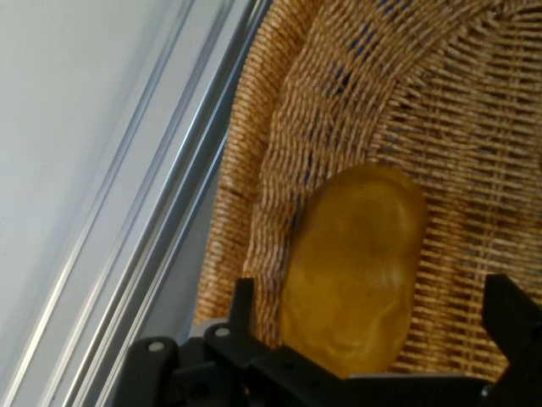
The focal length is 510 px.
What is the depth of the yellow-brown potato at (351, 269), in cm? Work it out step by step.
Actual span ≈ 5.3 cm
Edges: (288, 259), (415, 280)
Span in pixels = √((415 − 288)² + (280 − 259)²) = 129 px
Depth = focal length × actual span / span in pixels = 510 × 5.3 / 129 = 21.0 cm
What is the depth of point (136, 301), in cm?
34.8
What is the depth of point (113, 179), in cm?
35.4
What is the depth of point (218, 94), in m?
0.335
